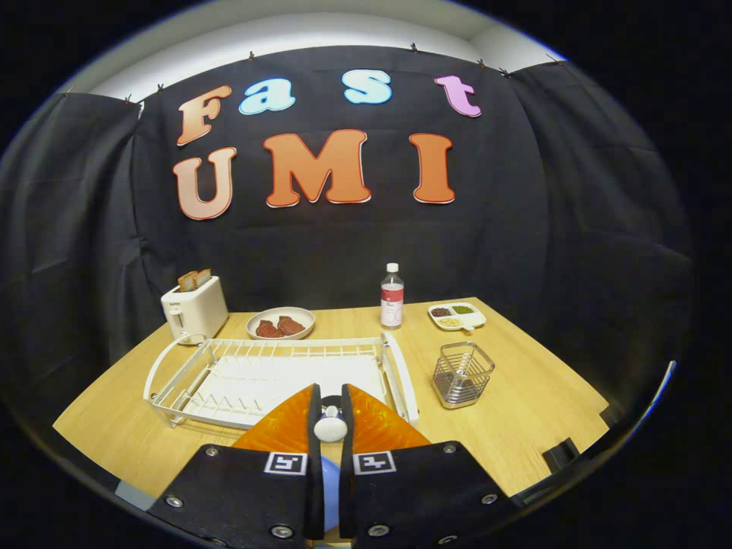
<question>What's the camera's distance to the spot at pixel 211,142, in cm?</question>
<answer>About 64.8 cm.</answer>
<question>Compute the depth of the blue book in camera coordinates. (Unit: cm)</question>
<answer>I can't see the blue book here.</answer>
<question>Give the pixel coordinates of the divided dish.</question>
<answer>457,315</answer>
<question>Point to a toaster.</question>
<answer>191,308</answer>
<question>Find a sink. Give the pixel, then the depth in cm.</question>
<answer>I can't spot any sink.</answer>
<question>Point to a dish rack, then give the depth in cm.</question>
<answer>277,374, 43.7 cm</answer>
